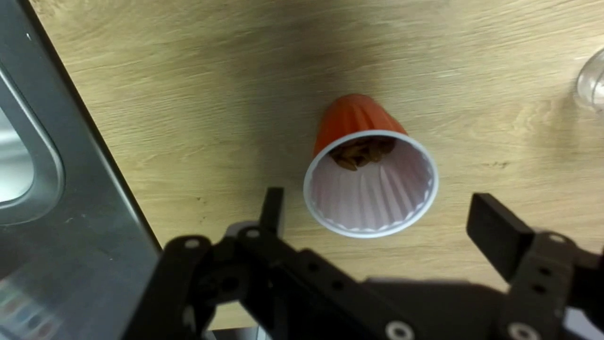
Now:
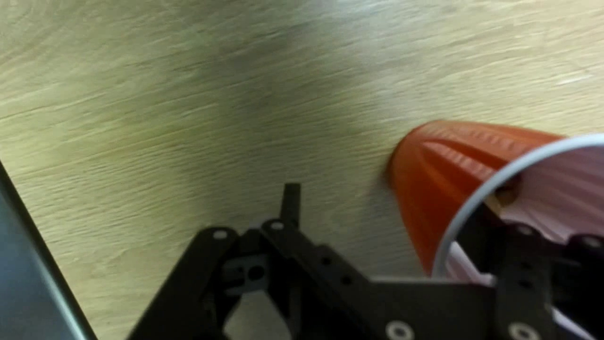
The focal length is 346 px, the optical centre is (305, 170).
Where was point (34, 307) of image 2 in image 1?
[100, 184]
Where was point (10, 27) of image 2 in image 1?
[83, 14]
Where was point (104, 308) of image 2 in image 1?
[142, 188]
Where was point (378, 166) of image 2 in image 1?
[315, 119]
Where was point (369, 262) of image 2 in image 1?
hidden
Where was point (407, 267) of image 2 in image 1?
hidden
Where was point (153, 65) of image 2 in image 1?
[171, 45]
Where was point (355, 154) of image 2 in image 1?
[300, 110]
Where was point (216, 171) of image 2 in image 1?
[211, 113]
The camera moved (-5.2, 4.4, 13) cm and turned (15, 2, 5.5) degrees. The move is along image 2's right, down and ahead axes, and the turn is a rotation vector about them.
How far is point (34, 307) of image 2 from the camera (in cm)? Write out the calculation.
In image 1: (100, 184)
Lens distortion: small
Corrected for the turn = (100, 184) rotated by (-15, -2, -5.5) degrees = (78, 301)
Shift in x = 78 - 34 = 44 px
Pixels from centre = 78 - 305 = -227 px
Depth = (focal length * move right - pixels from centre * move ahead) / shift = (346 * (-5.2) - (-227) * 13) / 44 = (-1799.2 - (-2951)) / 44 = 1151.8 / 44 = 26.2 cm
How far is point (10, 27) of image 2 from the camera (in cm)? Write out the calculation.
In image 1: (83, 14)
Lens distortion: small
Corrected for the turn = (83, 14) rotated by (-15, -2, -5.5) degrees = (73, 132)
Shift in y = 132 - 27 = 105 px
Pixels from centre = 132 - 170 = -38 px
Depth = (focal length * move down - pixels from centre * move ahead) / shift = (346 * 4.4 - (-38) * 13) / 105 = (1522.4 - (-494)) / 105 = 2016.4 / 105 = 19.2 cm
